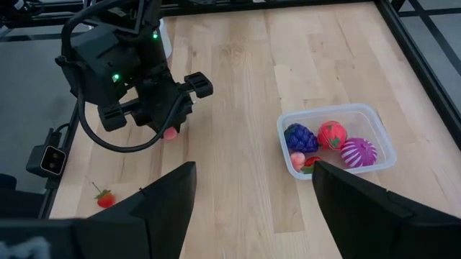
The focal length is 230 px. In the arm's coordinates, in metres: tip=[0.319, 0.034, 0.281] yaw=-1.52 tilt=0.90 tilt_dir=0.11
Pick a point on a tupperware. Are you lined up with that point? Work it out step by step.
Tupperware: pixel (338, 146)
Going straight down, the gripper lands at: (251, 238)
Offset right in the image ≈ 0.146 m
Offset up in the image ≈ 0.133 m
Image right, in the arm's axes = (cos(yaw), sin(yaw)) = (cos(-1.52), sin(-1.52)) = (0.051, -0.999)
Image up, in the arm's axes = (-sin(yaw), cos(yaw)) = (0.999, 0.051)
Move = offset right × image right + offset up × image up = 0.146 × (0.051, -0.999) + 0.133 × (0.999, 0.051) = (0.140, -0.139) m
Target = tip + move = (0.319, 0.034) + (0.140, -0.139) = (0.459, -0.105) m
Length of the move = √(0.140² + (-0.139)²) = 0.197 m
Lined up (within 0.02 m)? 0.197 ≥ 0.02, so no
